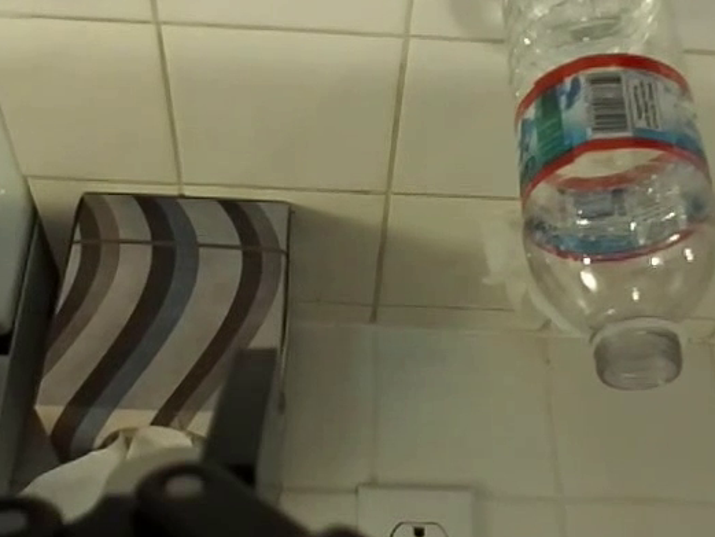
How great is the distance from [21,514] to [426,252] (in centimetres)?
48.8

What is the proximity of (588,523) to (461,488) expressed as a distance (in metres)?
0.074

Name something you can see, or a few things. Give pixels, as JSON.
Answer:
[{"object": "clear plastic bottle", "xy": [608, 127]}]

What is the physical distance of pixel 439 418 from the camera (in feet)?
2.002

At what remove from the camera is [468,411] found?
61.4 centimetres

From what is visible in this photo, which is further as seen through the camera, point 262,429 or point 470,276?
point 470,276

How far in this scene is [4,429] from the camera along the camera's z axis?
52.1 centimetres

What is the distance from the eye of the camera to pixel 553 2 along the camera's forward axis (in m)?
0.368

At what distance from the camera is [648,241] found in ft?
0.993

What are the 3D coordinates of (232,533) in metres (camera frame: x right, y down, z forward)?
(-0.013, 0.028, 0.107)

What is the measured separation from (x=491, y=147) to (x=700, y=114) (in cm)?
10.2

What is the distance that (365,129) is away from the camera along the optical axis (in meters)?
0.502

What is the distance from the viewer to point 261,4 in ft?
1.432

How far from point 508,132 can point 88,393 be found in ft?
0.792

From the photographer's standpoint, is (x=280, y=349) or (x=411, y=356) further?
(x=411, y=356)

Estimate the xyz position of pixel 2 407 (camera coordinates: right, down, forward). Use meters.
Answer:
(-0.182, 0.071, 0.518)

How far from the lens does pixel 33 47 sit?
463 millimetres

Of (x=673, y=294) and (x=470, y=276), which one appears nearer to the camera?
(x=673, y=294)
